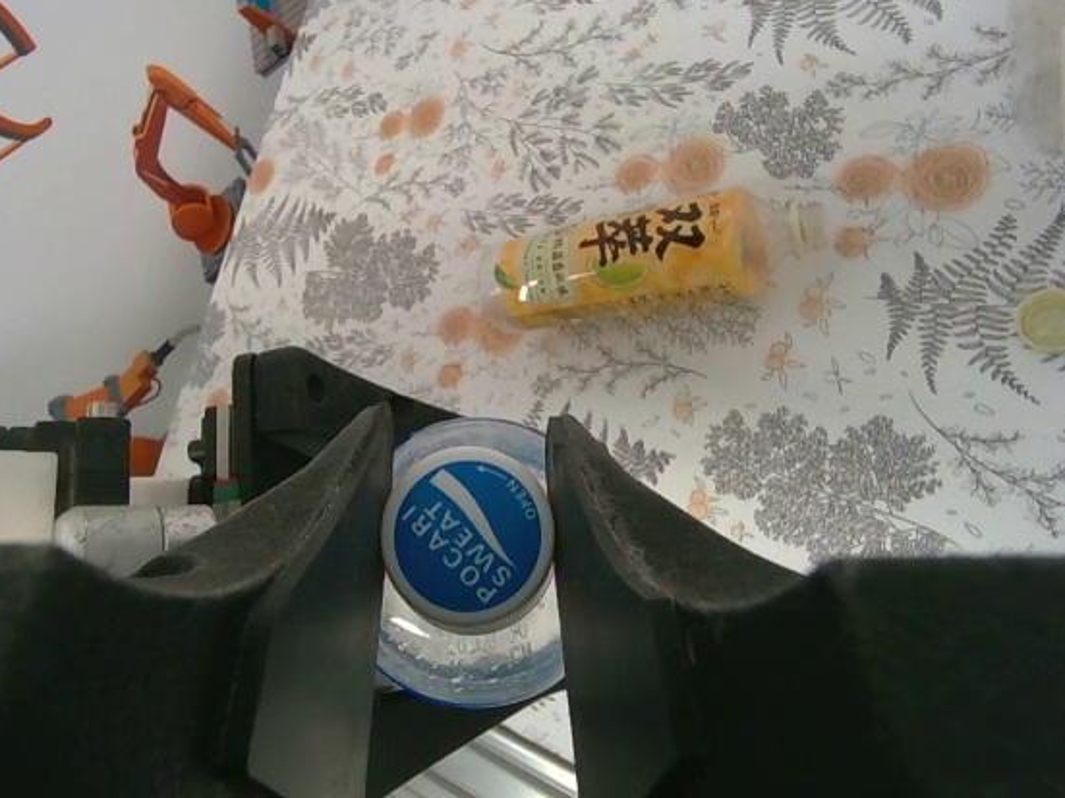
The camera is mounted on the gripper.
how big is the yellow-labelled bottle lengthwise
Around 24.2 cm
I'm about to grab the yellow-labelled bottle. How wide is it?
Around 5.4 cm
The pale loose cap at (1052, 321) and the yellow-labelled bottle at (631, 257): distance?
Around 21.0 cm
